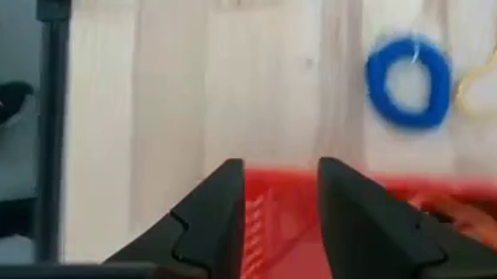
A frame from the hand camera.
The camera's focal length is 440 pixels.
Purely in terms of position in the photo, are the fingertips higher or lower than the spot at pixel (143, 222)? Higher.
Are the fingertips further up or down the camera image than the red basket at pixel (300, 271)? Up.
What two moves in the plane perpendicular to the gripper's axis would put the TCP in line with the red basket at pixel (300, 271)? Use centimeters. 2.5 cm to the right / 12.0 cm down.
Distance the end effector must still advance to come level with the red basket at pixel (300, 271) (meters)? Approximately 0.100 m.
